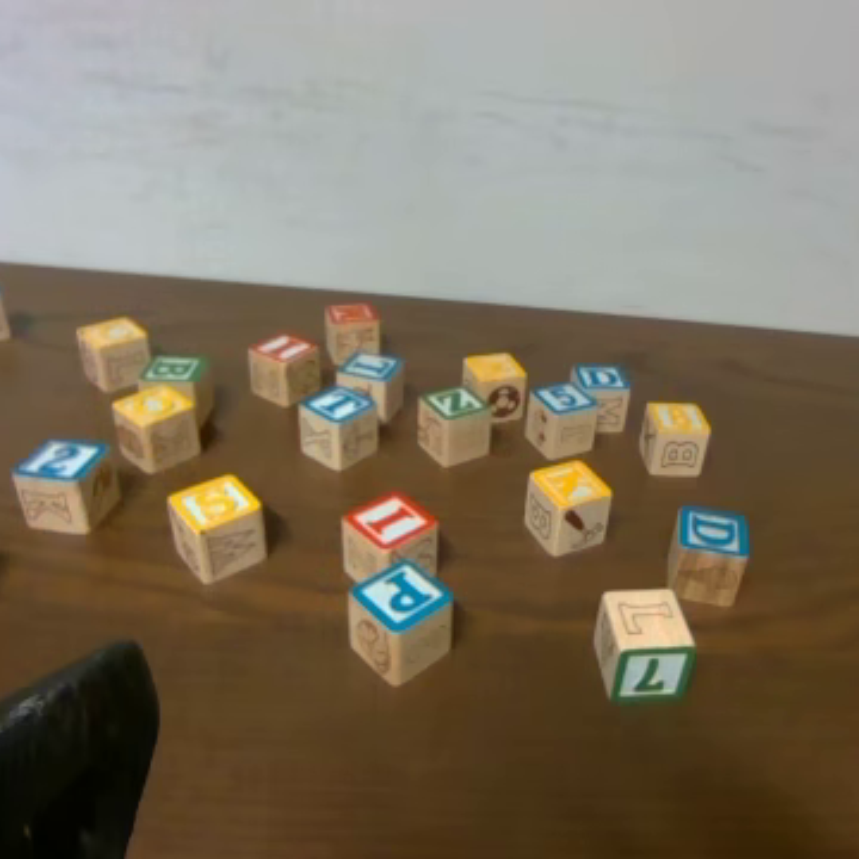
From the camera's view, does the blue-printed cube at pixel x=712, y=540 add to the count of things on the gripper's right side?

yes

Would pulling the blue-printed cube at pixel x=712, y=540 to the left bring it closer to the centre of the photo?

yes

